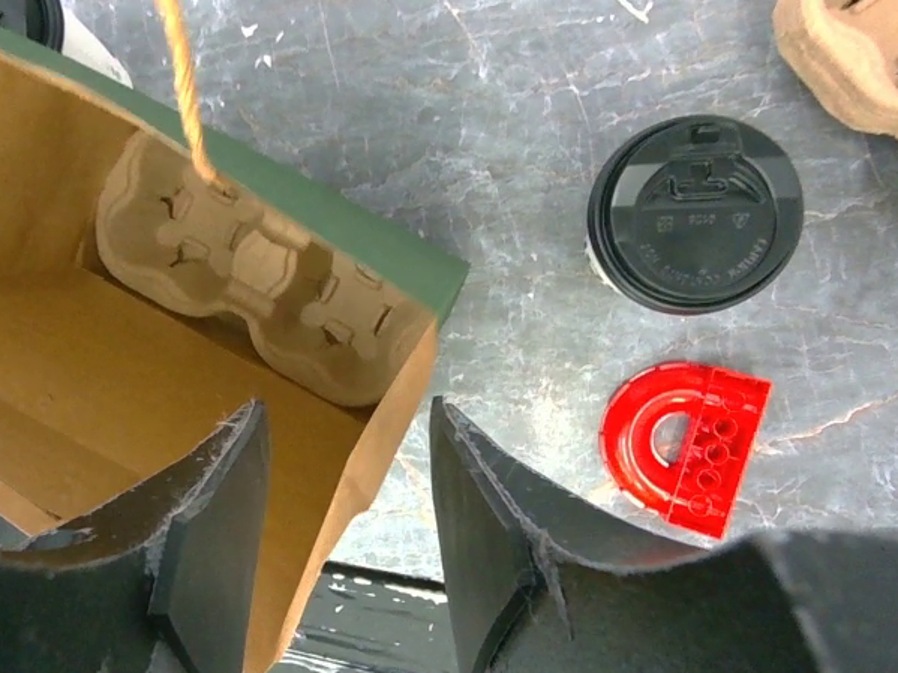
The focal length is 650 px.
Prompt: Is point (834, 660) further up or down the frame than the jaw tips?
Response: Down.

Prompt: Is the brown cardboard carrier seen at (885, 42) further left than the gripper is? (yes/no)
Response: No.

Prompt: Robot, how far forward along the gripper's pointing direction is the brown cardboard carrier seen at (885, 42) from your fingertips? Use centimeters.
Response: 26.0

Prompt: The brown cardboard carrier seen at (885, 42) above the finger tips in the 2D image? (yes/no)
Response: Yes.

